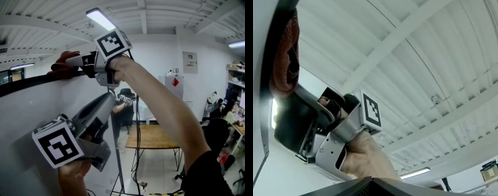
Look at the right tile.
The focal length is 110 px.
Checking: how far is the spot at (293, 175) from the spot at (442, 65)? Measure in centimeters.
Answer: roughly 320.8 centimeters
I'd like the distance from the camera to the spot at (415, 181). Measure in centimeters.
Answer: roughly 301.7 centimeters
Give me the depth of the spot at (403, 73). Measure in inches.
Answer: roughly 52.4 inches
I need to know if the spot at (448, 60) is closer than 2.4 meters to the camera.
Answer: yes
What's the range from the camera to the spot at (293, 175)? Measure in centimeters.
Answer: roughly 160.3 centimeters
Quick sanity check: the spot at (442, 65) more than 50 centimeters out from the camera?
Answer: yes
